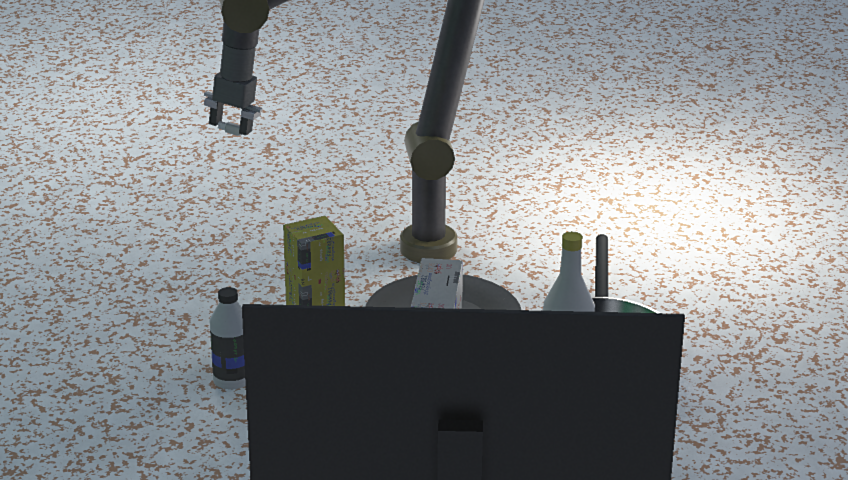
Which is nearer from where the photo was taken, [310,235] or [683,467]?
[683,467]

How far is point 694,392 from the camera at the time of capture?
280.0 centimetres

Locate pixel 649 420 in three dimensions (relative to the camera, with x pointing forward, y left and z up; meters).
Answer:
(2.224, -0.278, -0.222)

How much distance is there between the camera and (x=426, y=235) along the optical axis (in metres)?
3.149

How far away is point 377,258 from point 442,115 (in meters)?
0.297

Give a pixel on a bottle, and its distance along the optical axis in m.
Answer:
[227, 341], 2.760 m

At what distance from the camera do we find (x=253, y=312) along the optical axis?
7.122ft

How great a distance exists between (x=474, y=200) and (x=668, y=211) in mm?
360

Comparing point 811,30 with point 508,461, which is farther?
point 811,30

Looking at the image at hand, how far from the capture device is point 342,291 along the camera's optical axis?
9.416 feet

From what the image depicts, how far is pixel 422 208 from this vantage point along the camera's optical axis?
3127 mm

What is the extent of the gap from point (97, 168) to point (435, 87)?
0.802 metres

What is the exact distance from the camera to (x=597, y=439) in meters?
2.240

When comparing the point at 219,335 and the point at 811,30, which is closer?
the point at 219,335

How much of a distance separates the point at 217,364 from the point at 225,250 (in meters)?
0.445

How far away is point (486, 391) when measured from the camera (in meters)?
2.213

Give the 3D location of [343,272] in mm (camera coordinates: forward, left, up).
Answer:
(2855, 127, -51)

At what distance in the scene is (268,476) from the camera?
228.5 centimetres
